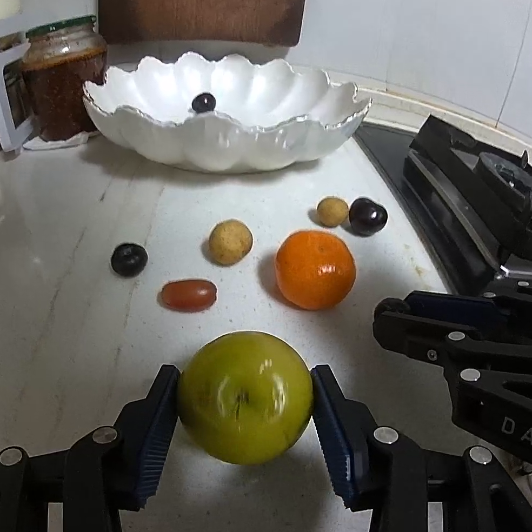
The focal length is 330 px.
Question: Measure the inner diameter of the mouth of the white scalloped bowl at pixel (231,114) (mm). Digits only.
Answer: 271

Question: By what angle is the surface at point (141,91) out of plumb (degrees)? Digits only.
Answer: 33

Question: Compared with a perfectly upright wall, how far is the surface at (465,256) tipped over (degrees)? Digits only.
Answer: 89

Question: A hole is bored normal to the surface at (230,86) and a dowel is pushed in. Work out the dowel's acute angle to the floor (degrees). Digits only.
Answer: 42

